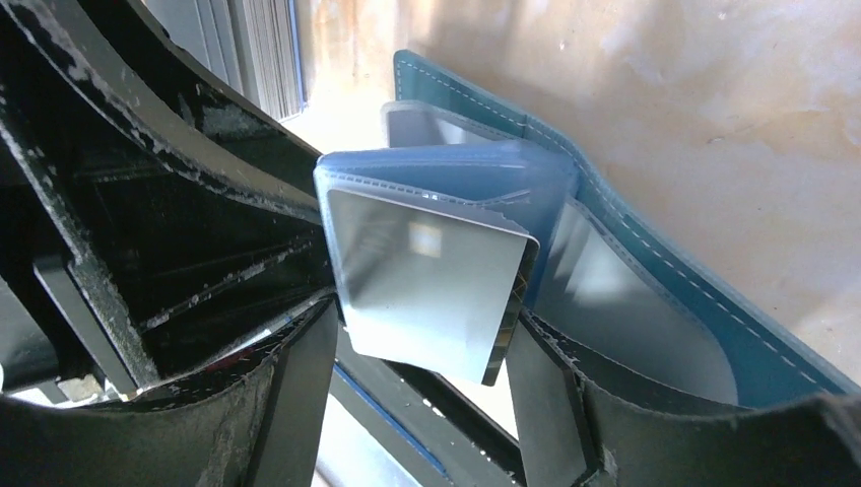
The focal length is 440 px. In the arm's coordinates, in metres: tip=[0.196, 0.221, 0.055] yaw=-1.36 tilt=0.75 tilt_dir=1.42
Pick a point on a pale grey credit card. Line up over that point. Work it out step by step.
Pale grey credit card: pixel (426, 275)
Going straight down, the gripper lands at: (419, 306)
Offset right in the picture: about 0.012 m
Offset up in the picture: about 0.026 m
Picture right, in the arm's axes = (cos(yaw), sin(yaw)) = (cos(-1.36), sin(-1.36)) = (0.209, -0.978)
Picture up, in the arm's axes = (-sin(yaw), cos(yaw)) = (0.978, 0.209)
Move = offset right * picture right + offset up * picture up = 0.012 * (0.209, -0.978) + 0.026 * (0.978, 0.209) = (0.028, -0.006) m
Goal = tip + move = (0.196, 0.221) + (0.028, -0.006) = (0.224, 0.215) m
Distance to move = sqrt(0.028^2 + (-0.006)^2) = 0.029 m
Already lined up (within 0.02 m)? 0.029 >= 0.02, so no
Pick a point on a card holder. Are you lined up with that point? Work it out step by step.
Card holder: pixel (661, 259)
Going straight down, the gripper lands at: (419, 306)
Offset right in the picture: about 0.059 m
Offset up in the picture: about 0.029 m
Picture right, in the arm's axes = (cos(yaw), sin(yaw)) = (cos(-1.36), sin(-1.36)) = (0.209, -0.978)
Picture up, in the arm's axes = (-sin(yaw), cos(yaw)) = (0.978, 0.209)
Move = offset right * picture right + offset up * picture up = 0.059 * (0.209, -0.978) + 0.029 * (0.978, 0.209) = (0.041, -0.052) m
Goal = tip + move = (0.196, 0.221) + (0.041, -0.052) = (0.237, 0.169) m
Distance to move = sqrt(0.041^2 + (-0.052)^2) = 0.066 m
Lined up (within 0.02 m)? 0.066 >= 0.02, so no
